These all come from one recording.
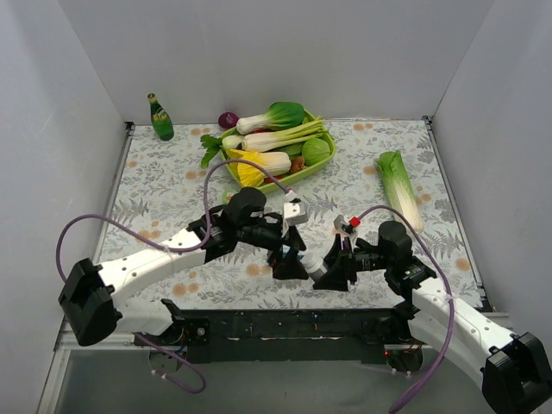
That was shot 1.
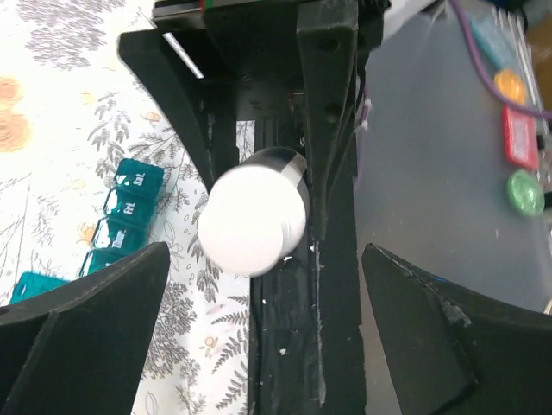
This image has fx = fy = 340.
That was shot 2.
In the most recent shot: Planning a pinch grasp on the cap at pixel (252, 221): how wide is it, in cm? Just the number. 4.8
